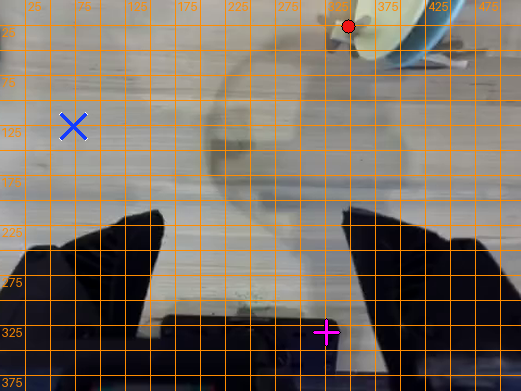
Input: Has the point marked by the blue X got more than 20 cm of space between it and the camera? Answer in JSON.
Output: {"result": true}
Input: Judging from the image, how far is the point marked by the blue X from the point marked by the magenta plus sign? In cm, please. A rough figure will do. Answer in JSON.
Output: {"result_cm": 35}
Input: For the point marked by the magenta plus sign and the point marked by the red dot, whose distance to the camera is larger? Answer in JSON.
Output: {"result": "point marked by the magenta plus sign"}
